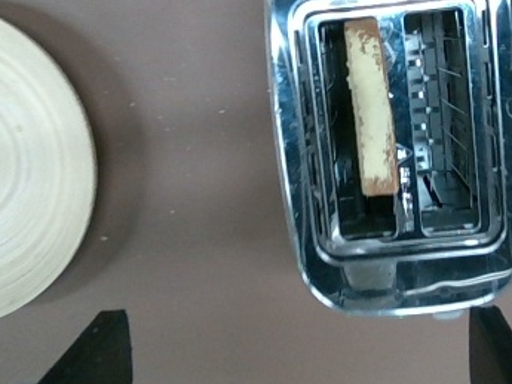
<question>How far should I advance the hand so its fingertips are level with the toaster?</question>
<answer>197 millimeters</answer>
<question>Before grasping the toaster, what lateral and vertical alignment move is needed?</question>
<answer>49 millimeters to the right, then 28 millimeters up</answer>
